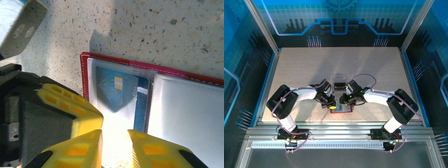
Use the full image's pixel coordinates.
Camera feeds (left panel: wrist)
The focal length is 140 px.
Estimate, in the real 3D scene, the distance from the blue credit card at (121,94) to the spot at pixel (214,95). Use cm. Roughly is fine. 7 cm
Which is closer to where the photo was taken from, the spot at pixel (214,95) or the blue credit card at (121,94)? the spot at pixel (214,95)
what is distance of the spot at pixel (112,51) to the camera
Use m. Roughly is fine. 0.12 m
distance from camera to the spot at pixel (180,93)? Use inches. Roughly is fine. 3 in
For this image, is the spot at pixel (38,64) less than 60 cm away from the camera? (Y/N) Y
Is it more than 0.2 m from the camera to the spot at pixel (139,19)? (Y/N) N
